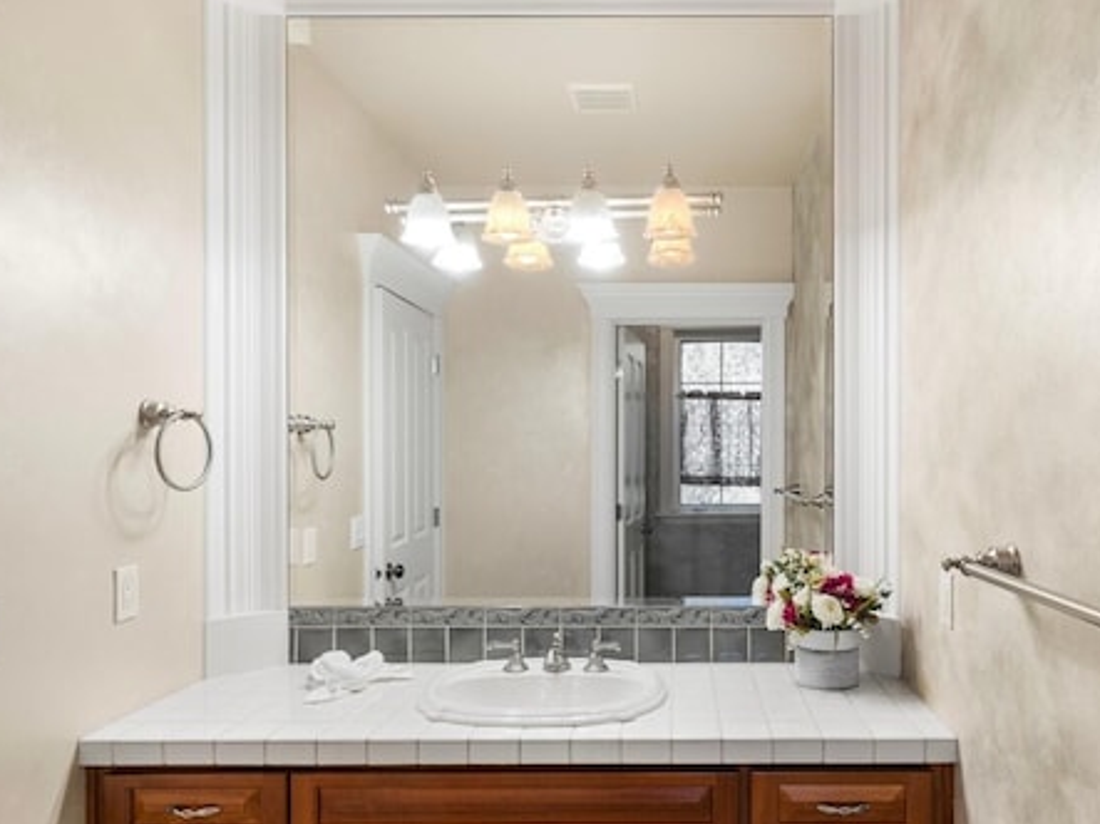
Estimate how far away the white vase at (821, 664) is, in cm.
205.3
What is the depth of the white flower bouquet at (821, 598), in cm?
205.3
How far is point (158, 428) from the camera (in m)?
1.918
